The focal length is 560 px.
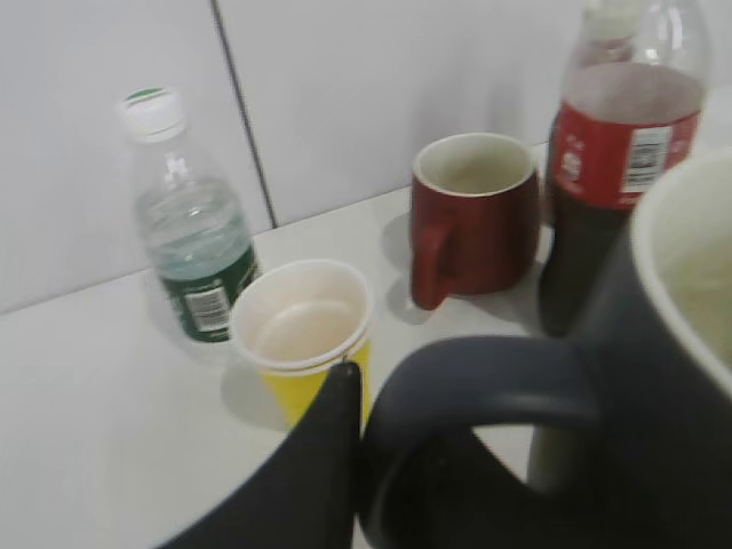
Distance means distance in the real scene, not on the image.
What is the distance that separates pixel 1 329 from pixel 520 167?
15.09 inches

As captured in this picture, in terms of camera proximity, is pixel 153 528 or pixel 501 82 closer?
pixel 153 528

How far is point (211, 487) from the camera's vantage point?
0.971 ft

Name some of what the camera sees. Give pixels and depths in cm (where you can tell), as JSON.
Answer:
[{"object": "yellow paper cup", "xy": [303, 336], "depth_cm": 30.3}, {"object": "water bottle", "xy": [189, 223]}]

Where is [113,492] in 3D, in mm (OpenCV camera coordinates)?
(-134, 125, 301)

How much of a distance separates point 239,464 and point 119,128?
0.237 m

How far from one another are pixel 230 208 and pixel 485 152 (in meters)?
0.178

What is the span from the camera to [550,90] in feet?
1.641

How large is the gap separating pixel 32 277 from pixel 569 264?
0.374 metres

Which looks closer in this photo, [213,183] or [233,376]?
[213,183]

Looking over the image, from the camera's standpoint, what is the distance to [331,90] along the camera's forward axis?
0.425 meters

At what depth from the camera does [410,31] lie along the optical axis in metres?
0.422

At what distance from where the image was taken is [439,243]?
1.101 feet

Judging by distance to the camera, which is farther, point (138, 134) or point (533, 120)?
point (533, 120)

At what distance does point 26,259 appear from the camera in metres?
0.411

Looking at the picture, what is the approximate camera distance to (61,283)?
0.430 metres

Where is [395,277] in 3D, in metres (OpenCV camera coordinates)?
(0.021, 0.016, 0.405)

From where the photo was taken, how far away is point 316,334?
30.3cm
